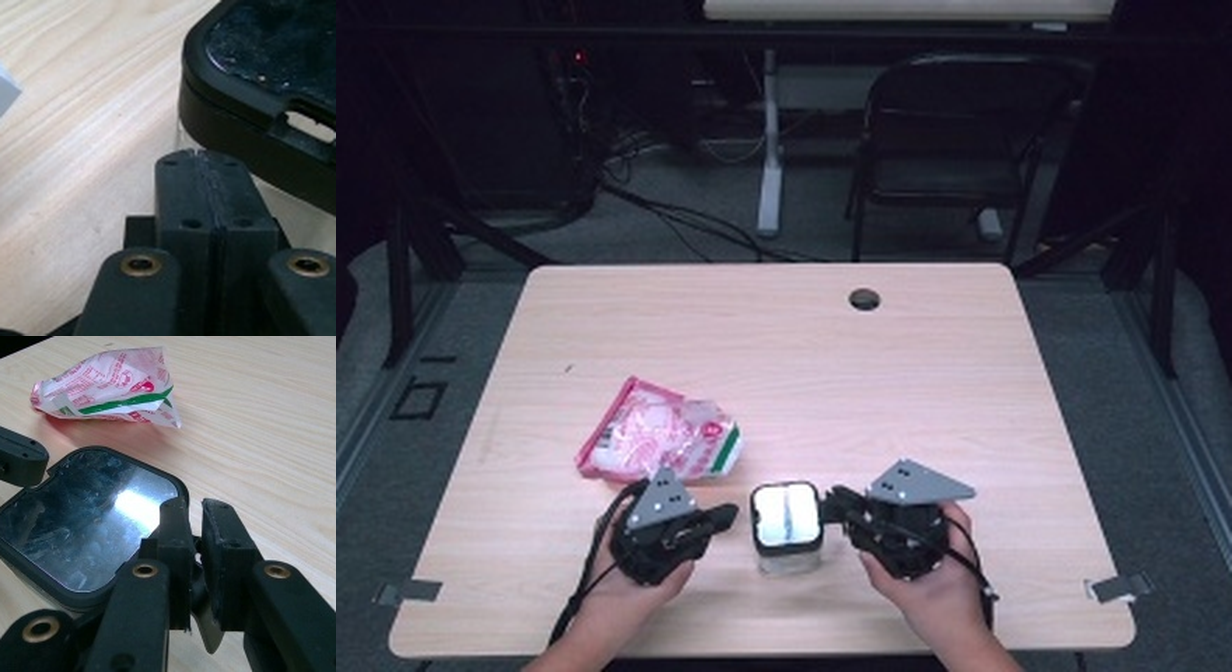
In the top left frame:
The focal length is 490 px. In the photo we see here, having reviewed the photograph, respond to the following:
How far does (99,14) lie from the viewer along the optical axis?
0.272 metres

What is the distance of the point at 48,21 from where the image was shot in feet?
0.871

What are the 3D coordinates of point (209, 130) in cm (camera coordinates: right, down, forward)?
(0.9, -0.8, 10.2)

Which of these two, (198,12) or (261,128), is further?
(198,12)

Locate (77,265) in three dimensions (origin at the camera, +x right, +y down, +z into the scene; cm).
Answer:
(-3.3, 3.5, 17.4)

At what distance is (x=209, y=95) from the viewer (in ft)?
0.367

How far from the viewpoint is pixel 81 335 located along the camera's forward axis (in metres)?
0.061

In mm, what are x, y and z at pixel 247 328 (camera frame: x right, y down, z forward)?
(14, 28, 83)

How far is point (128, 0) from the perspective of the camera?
282 millimetres

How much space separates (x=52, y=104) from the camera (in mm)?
226

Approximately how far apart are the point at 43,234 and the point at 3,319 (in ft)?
0.115

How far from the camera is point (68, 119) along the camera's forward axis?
0.721 ft

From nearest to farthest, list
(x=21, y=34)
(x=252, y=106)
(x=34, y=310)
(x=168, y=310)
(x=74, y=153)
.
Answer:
(x=168, y=310) < (x=252, y=106) < (x=34, y=310) < (x=74, y=153) < (x=21, y=34)

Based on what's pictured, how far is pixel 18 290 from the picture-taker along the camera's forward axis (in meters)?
0.167

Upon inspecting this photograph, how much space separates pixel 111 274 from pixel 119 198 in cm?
12.2

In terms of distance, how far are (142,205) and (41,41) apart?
0.375 ft

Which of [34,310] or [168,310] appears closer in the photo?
[168,310]

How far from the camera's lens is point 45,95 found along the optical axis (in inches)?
9.02

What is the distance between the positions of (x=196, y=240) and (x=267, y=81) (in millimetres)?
46

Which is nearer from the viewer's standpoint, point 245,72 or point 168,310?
point 168,310

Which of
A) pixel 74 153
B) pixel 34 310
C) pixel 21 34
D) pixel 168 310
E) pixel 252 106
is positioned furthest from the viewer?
pixel 21 34

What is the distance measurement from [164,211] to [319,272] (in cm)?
2.9

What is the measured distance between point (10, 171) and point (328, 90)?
0.136 meters
